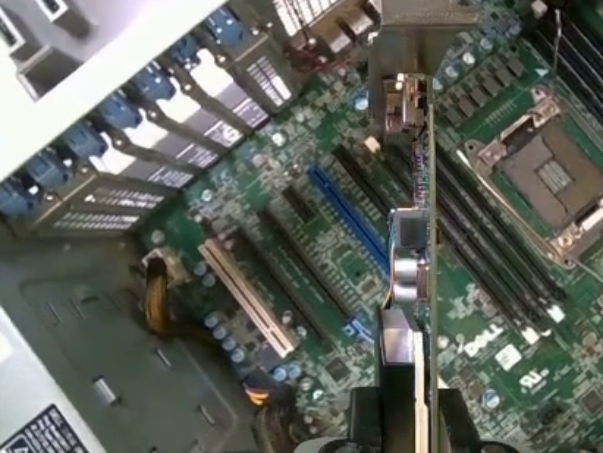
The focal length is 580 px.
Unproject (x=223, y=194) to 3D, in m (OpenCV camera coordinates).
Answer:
(-0.050, -0.021, 0.382)

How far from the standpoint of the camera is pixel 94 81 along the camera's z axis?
0.761ft

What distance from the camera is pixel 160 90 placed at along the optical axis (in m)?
0.26

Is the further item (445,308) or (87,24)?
(87,24)

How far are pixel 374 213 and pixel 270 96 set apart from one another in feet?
0.32

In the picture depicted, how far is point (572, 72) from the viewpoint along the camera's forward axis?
347 mm

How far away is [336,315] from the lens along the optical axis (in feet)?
1.20

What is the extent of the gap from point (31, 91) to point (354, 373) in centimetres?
26.9

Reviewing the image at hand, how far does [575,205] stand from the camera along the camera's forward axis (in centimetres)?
34.4

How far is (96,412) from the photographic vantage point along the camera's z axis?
0.24m

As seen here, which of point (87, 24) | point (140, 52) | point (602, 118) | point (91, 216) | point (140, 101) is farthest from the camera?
point (87, 24)

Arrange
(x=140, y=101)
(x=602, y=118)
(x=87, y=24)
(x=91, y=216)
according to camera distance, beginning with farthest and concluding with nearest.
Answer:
(x=87, y=24), (x=602, y=118), (x=91, y=216), (x=140, y=101)

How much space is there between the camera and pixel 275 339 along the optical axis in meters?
0.36

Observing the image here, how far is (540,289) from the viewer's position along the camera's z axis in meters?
0.34

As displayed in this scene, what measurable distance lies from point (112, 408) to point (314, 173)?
0.18 metres

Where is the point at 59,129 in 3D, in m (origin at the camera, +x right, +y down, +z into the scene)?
(-0.094, -0.038, 0.233)

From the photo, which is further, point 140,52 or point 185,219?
point 185,219

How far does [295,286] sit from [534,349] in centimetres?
15.3

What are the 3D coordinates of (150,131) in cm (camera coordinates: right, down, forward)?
(-7.1, -4.5, 27.9)

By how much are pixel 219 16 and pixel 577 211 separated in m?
0.24

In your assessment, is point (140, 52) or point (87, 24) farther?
point (87, 24)

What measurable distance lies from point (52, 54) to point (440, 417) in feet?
1.18

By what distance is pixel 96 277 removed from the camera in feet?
1.05
